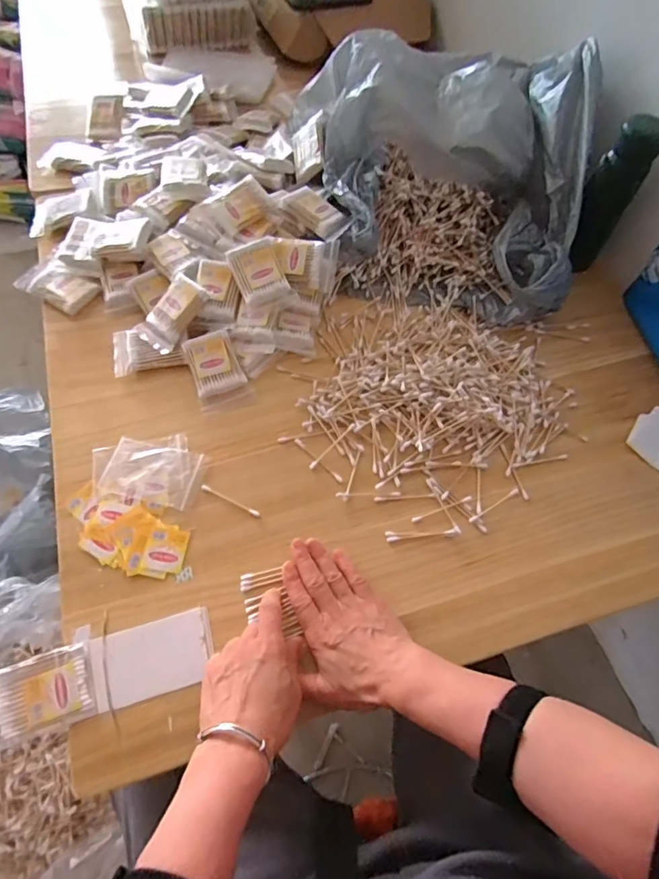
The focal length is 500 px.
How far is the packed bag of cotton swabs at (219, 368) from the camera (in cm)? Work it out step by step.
Edges: (205, 334), (228, 401)
Real span ≈ 8.0 cm
Span in the image = sqrt((228 - 205)^2 + (401 - 334)^2) = 71 px
Distance from the camera = focal length * real span / span in the image = 500 * 8.0 / 71 = 56.3 cm
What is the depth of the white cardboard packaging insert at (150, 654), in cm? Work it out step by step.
Edges: (92, 678), (212, 642)
Real span ≈ 11.0 cm
Span in the image = sqrt((212 - 92)^2 + (678 - 642)^2) = 125 px
Distance from the camera = focal length * real span / span in the image = 500 * 11.0 / 125 = 44.0 cm
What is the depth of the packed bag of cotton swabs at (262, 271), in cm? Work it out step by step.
Edges: (247, 243), (268, 303)
Real span ≈ 7.3 cm
Span in the image = sqrt((268 - 247)^2 + (303 - 243)^2) = 64 px
Distance from the camera = focal length * real span / span in the image = 500 * 7.3 / 64 = 57.0 cm
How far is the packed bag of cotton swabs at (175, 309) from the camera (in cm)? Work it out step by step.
Edges: (198, 284), (150, 346)
Real span ≈ 8.9 cm
Span in the image = sqrt((198 - 150)^2 + (346 - 284)^2) = 78 px
Distance from the camera = focal length * real span / span in the image = 500 * 8.9 / 78 = 57.1 cm
